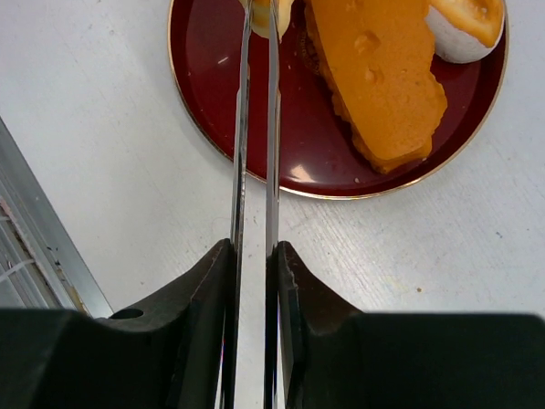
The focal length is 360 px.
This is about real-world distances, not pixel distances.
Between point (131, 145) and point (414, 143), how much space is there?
25.3 cm

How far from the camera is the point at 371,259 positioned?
0.328 metres

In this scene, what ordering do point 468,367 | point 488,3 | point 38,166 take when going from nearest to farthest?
1. point 468,367
2. point 488,3
3. point 38,166

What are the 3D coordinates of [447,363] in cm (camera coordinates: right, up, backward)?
(1.5, -1.4, -3.1)

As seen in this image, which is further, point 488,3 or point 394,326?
point 488,3

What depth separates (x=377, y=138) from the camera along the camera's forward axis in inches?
11.48

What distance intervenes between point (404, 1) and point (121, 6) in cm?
26.0

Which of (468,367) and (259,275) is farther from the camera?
(259,275)

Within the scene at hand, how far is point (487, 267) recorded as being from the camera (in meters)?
0.327

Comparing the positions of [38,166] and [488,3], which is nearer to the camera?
[488,3]

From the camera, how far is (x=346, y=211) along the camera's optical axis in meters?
0.331

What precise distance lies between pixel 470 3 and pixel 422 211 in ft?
0.582

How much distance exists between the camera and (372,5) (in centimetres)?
27.6

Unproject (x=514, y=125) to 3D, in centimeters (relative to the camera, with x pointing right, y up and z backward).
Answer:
(22.8, 7.4, -33.6)

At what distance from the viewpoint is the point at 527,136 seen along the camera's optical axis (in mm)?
335

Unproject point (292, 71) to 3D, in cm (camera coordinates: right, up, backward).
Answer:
(1.9, 12.4, -33.5)

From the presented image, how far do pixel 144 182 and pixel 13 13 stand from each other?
21.3cm

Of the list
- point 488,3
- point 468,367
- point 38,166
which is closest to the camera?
point 468,367

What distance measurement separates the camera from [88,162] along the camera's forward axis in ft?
1.101

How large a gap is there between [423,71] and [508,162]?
13.5 cm

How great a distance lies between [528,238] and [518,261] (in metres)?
0.023

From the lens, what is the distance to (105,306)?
1.099 ft

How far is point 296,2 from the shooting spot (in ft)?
1.106
